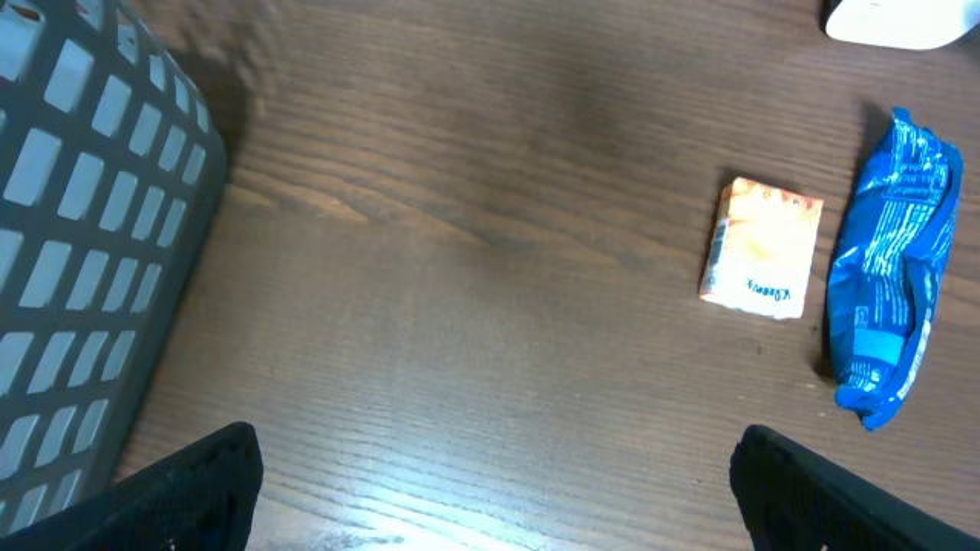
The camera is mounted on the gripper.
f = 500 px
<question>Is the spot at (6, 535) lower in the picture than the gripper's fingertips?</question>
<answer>Yes.</answer>
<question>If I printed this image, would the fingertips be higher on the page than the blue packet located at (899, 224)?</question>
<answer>No.</answer>
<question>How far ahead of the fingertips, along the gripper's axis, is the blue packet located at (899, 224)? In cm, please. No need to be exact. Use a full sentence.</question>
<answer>Ignoring sideways offset, the blue packet located at (899, 224) is ahead of the fingertips along the gripper's axis by 21 centimeters.</answer>
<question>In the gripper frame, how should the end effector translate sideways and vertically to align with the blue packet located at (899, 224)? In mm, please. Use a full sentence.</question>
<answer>Move the gripper 247 millimeters to the right and 31 millimeters down.</answer>
